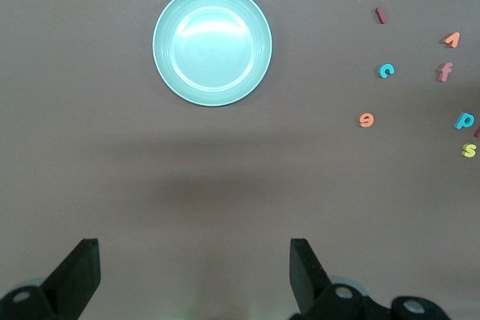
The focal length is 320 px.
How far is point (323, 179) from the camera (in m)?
0.600
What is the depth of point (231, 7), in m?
0.538
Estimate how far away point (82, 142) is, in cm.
58.1
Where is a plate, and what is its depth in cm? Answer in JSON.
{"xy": [212, 41], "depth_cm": 54.8}
